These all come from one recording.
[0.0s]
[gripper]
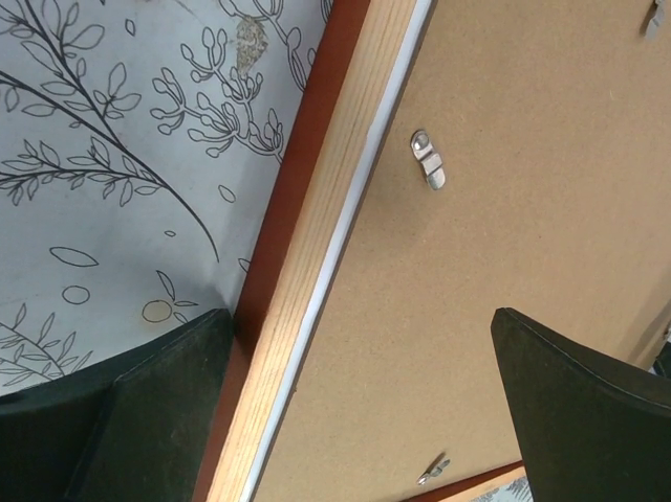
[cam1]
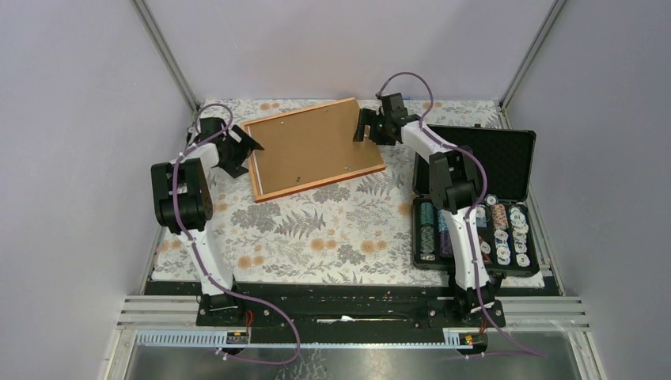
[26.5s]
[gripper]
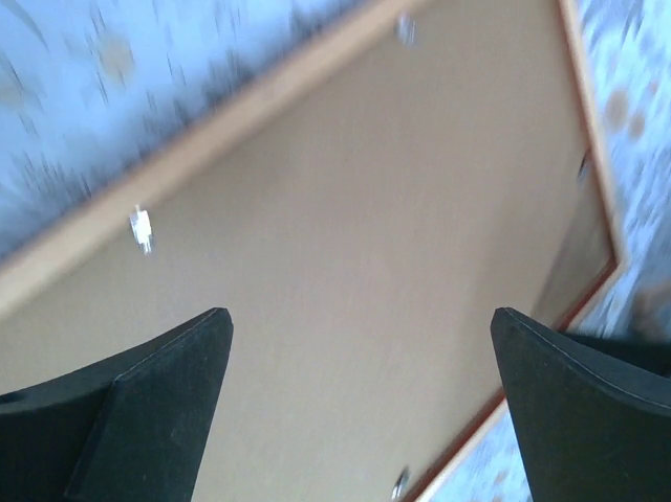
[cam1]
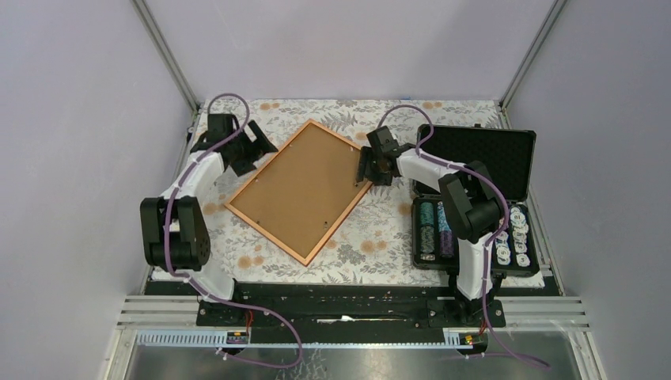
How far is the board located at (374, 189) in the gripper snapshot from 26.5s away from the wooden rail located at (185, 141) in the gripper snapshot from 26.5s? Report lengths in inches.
4.4 inches
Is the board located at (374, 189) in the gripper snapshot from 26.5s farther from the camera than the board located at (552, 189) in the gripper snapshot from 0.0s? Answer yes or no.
yes
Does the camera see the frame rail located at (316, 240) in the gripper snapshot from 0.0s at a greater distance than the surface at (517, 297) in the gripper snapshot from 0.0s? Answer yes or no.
no
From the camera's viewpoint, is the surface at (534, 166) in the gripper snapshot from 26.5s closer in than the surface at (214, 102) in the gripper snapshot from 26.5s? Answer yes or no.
no
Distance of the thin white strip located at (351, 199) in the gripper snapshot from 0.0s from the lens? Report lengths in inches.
5.8 inches
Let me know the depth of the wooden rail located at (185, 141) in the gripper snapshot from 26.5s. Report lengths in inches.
8.6 inches
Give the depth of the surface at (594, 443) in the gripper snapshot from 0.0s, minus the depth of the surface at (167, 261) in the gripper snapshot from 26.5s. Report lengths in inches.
-6.0 inches
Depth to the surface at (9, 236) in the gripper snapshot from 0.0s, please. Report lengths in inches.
4.4 inches
